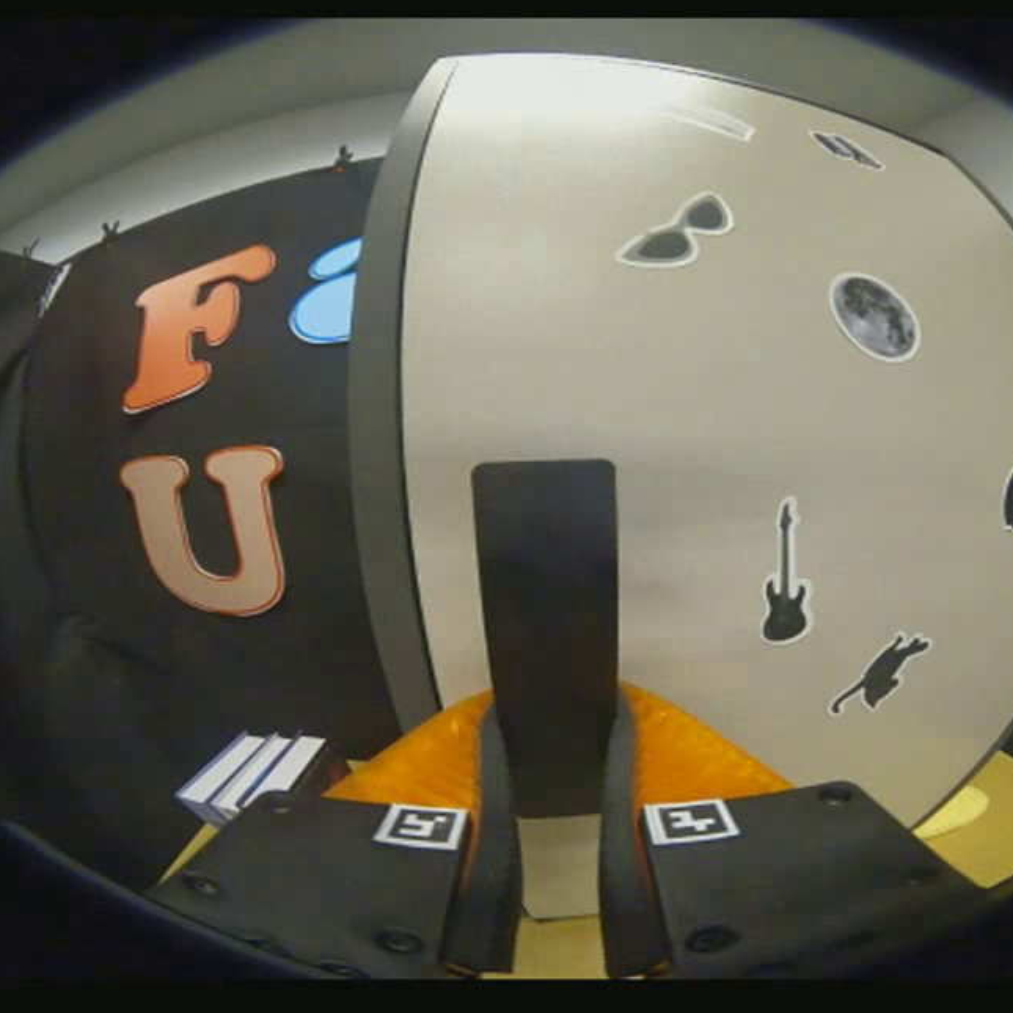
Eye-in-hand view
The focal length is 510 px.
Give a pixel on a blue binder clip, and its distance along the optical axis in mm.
I can't spot any blue binder clip.

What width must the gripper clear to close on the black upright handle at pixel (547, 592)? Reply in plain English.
For the black upright handle at pixel (547, 592), the width is 30 mm.

